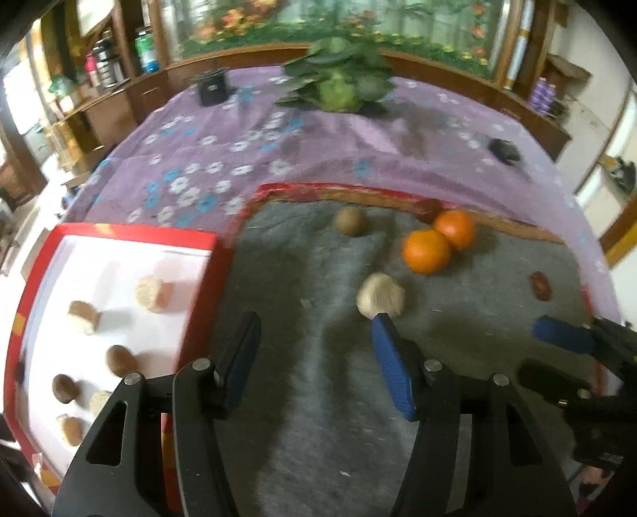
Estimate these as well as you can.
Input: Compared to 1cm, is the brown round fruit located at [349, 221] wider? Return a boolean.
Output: True
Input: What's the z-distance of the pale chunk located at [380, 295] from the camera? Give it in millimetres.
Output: Estimated at 142mm.
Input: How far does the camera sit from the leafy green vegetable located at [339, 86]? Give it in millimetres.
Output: 266mm.
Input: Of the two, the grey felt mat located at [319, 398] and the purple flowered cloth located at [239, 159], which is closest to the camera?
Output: Going with the grey felt mat.
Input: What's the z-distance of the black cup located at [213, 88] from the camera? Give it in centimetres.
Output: Looks like 31.7cm.
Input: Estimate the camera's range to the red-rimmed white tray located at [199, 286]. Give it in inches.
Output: It's about 4.9in away.
